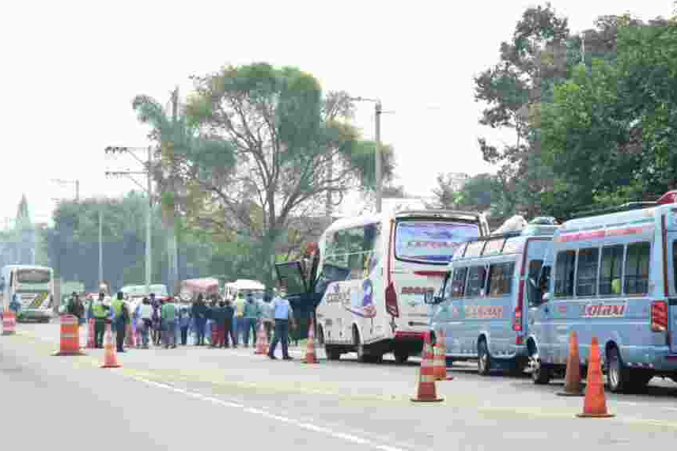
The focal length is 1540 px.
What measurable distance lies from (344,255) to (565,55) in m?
30.3

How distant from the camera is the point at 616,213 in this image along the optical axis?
23512 millimetres

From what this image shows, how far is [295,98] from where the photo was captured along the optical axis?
77205 mm

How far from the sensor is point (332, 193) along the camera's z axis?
7996 cm

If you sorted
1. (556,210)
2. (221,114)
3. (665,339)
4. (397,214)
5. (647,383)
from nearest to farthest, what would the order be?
(665,339)
(647,383)
(397,214)
(556,210)
(221,114)

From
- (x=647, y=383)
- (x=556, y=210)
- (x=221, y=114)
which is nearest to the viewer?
(x=647, y=383)

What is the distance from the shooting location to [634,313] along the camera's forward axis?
22207 mm

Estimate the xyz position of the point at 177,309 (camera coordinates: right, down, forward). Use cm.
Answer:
(-550, 288, 5261)

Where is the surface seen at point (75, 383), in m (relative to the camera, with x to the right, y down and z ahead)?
(-4.55, 2.73, 26.67)

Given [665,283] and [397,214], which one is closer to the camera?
[665,283]

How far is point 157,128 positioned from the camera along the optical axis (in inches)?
3108

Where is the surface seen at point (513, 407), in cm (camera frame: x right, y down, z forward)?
(227, 235, 1984)

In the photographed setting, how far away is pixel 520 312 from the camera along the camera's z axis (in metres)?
28.0

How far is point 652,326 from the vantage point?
2153cm

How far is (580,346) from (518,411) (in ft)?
18.2

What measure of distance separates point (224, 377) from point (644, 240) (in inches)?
387

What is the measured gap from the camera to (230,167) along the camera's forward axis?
7555cm

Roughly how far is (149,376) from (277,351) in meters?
17.0

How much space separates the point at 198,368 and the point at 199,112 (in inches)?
1692

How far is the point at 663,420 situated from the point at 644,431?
1.60 metres

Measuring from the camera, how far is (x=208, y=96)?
76.3m

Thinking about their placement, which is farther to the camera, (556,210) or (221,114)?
(221,114)

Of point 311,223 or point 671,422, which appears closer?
point 671,422
